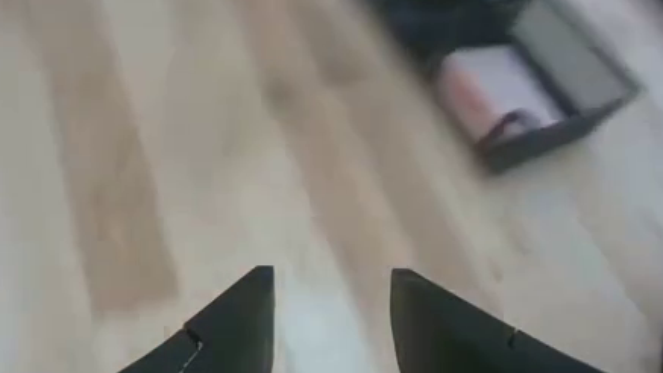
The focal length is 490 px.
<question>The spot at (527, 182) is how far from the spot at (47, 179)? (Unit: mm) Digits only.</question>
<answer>307</answer>
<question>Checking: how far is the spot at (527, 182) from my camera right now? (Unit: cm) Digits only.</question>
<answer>34.9</answer>
